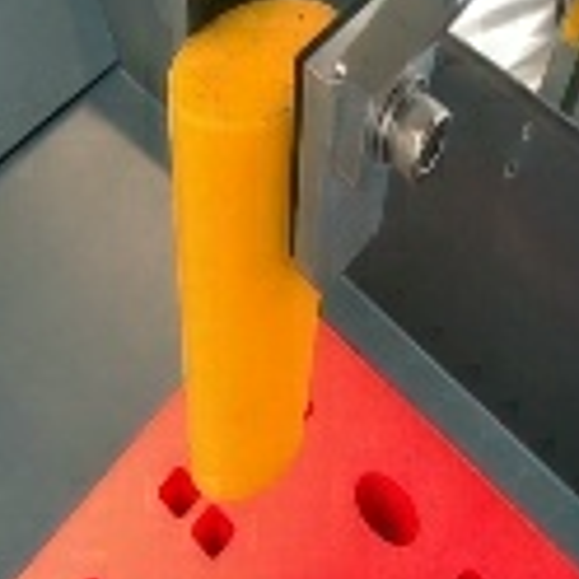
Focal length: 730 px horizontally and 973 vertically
The depth of the spot at pixel (562, 371) is 0.434 metres.
The spot at pixel (44, 165) and the spot at pixel (254, 361) are 0.431 metres apart.
In terms of distance to the camera, between the spot at pixel (221, 366) and the spot at pixel (105, 385) the larger belongs to the spot at pixel (105, 385).
The segment joining the spot at pixel (221, 366) and the spot at pixel (562, 371) has a length of 0.319 metres.
